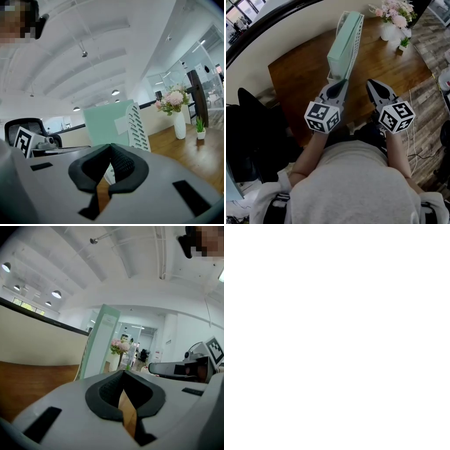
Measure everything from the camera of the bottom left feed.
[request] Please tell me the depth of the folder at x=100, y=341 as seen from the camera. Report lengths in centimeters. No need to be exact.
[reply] 12
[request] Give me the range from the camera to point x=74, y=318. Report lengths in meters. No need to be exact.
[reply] 3.45
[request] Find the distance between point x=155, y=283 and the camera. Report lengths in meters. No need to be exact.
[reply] 1.45
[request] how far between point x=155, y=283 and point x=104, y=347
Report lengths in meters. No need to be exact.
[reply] 2.56
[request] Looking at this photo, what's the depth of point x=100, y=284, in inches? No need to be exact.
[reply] 109
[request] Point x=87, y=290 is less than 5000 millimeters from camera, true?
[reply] Yep
